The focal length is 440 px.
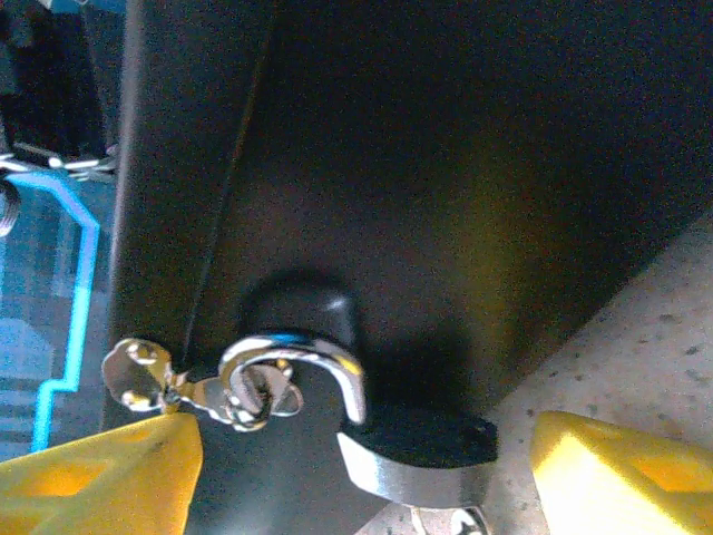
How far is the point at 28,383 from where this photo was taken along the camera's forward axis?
573 mm

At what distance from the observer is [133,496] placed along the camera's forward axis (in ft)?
0.22

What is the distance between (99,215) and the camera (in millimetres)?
550

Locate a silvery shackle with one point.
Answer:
[292,358]

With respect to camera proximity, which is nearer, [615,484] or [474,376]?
[615,484]

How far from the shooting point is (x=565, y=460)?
79mm

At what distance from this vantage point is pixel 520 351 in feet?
0.35

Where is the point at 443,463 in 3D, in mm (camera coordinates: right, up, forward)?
(17, -37, 84)

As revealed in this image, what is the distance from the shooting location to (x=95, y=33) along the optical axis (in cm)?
18.2

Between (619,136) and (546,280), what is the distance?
0.03m

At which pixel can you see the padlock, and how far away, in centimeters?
[414, 455], 8.6 centimeters

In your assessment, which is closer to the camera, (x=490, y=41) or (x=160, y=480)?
(x=490, y=41)

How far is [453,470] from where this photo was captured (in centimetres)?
8.3

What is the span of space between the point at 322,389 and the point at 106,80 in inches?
6.67

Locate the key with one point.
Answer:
(446,522)

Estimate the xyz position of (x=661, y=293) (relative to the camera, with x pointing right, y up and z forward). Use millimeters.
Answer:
(66, -5, 95)

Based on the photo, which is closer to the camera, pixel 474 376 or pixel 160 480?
pixel 160 480

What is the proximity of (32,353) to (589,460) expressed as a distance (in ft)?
2.25

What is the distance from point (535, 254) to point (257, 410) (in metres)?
0.07

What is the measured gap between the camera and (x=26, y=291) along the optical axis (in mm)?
547
